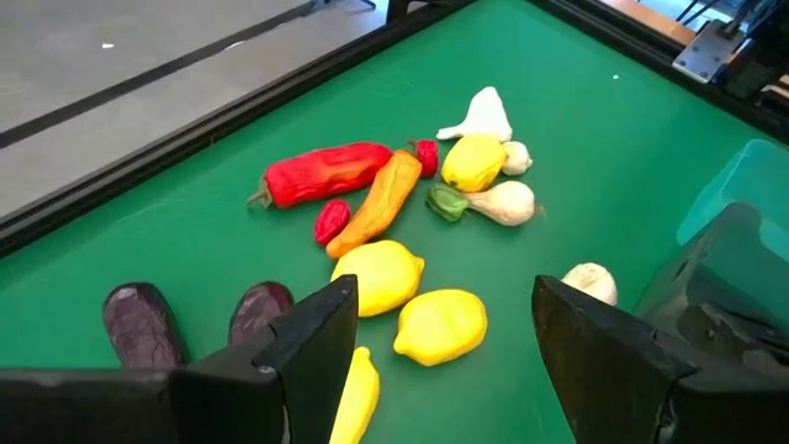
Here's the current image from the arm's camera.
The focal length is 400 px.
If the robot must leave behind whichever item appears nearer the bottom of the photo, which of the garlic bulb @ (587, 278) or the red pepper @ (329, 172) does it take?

The red pepper

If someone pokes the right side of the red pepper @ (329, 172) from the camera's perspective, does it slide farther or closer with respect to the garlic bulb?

Farther

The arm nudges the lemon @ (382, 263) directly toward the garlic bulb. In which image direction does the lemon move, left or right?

Right

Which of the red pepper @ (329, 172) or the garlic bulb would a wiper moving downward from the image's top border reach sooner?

The red pepper

